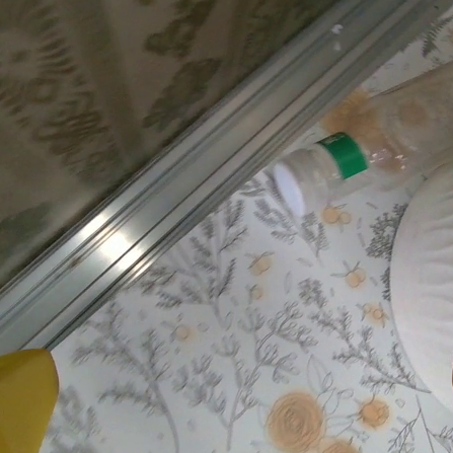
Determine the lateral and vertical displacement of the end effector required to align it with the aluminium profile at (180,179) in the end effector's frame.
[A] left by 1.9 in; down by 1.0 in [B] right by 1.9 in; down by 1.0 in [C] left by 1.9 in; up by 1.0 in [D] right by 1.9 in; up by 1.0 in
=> A
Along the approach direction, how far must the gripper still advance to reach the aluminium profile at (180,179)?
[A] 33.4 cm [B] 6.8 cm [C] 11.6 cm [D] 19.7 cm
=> D
